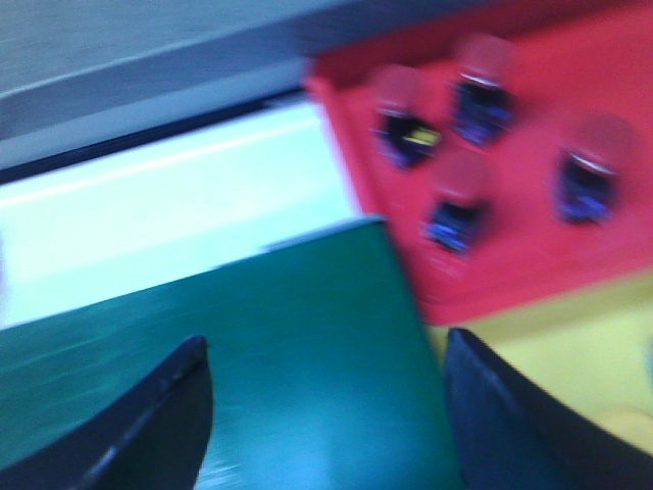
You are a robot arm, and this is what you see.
Q: i need the depth for point (565, 355)
Tell me briefly.
A: Close to 12.6 in.
Q: Please tell me the depth of point (109, 221) as seen from the camera. Tell me briefly.
A: Estimated at 16.5 in.
Q: Give the depth of point (43, 182) relative to the camera. Tell me briefly.
A: It's roughly 17.6 in from the lens.
Q: Does point (242, 331) or point (133, 439) sit farther from the camera? Tell me briefly.
A: It's point (242, 331).
Q: distance camera point (542, 89)
Tell me briefly.
A: Roughly 16.4 in.
